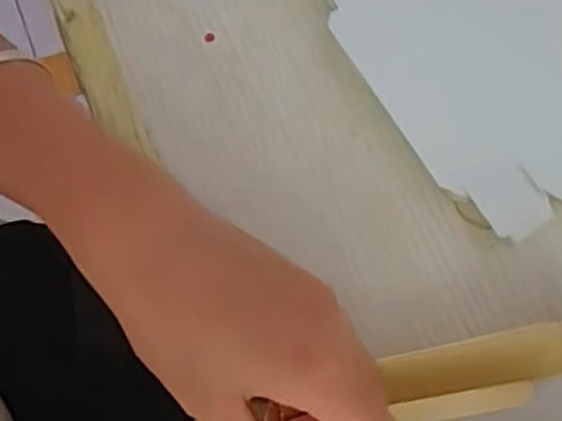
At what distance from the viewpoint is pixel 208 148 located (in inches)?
12.60

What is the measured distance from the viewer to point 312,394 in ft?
0.782

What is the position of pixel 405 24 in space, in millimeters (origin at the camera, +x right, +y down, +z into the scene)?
(60, -90, 333)

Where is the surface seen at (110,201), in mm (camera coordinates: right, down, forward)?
(-57, -4, 239)

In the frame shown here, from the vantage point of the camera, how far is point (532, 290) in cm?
31.5

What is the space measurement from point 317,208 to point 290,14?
98 mm

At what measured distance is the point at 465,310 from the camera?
31.1 cm

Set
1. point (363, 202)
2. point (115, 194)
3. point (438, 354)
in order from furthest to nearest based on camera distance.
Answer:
point (363, 202)
point (438, 354)
point (115, 194)

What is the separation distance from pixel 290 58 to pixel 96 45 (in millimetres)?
91

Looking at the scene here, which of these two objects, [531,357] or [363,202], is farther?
[363,202]

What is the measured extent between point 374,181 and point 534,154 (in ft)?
0.248

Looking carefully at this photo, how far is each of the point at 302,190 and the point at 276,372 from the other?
10.6 centimetres

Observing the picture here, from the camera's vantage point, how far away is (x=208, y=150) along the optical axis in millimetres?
320

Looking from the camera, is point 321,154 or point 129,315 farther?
point 321,154

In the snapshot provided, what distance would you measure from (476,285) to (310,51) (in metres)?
0.134

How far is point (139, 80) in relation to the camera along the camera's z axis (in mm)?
325

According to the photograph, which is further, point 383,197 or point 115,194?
point 383,197

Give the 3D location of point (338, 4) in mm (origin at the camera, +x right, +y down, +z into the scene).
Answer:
(27, -98, 327)

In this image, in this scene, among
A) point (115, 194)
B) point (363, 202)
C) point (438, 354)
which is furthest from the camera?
point (363, 202)

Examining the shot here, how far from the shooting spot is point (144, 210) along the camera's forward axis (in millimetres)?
236

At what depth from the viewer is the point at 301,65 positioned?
0.335 m

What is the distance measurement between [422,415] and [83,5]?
23.9 centimetres

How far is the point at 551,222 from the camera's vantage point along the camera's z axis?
1.045ft
